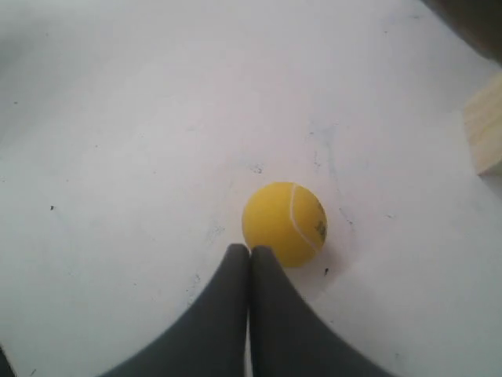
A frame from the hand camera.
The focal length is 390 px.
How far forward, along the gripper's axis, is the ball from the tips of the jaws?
12.2 cm
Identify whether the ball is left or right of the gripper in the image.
Right
